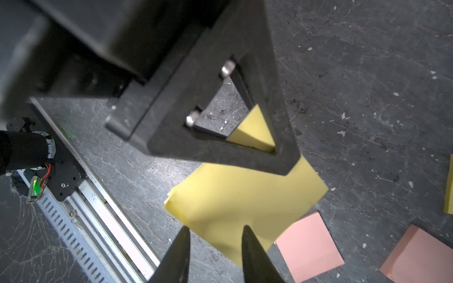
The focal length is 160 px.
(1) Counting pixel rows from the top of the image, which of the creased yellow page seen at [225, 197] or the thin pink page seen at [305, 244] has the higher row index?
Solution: the thin pink page
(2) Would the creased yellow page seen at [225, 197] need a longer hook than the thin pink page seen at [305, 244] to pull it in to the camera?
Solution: no
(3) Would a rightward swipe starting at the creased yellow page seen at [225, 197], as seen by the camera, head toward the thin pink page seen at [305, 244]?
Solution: yes
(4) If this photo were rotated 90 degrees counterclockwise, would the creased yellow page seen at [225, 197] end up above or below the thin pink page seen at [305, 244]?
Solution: below
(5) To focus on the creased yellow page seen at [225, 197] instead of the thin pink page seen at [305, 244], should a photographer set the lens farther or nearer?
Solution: nearer
